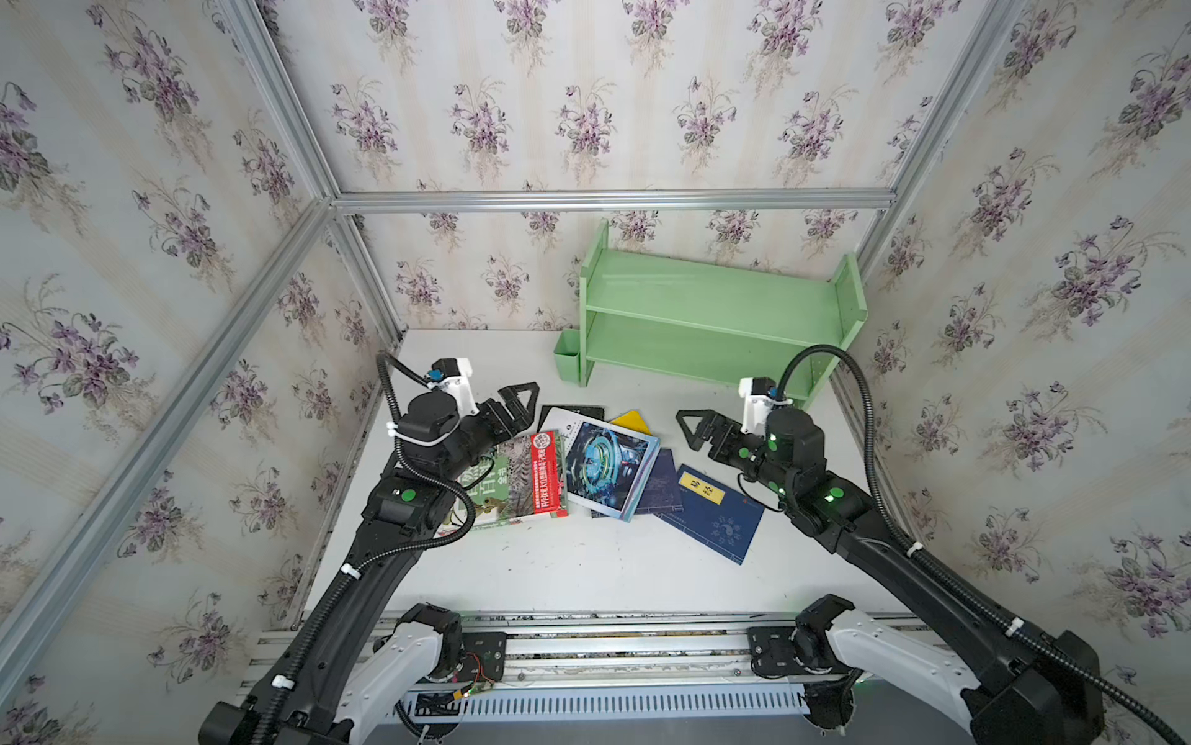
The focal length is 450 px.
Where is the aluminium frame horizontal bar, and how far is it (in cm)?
(523, 200), 101.8 cm
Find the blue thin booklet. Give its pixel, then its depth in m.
(726, 520), 0.892 m
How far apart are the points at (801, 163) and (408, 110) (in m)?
0.815
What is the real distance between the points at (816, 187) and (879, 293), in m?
0.297
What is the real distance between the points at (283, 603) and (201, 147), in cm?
76.2
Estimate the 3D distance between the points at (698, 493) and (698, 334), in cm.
32.5
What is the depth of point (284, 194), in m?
0.845
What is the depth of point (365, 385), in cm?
112.6
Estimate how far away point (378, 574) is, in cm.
45.8
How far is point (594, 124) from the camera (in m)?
0.921
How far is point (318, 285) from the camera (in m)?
0.928
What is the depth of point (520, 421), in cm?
64.6
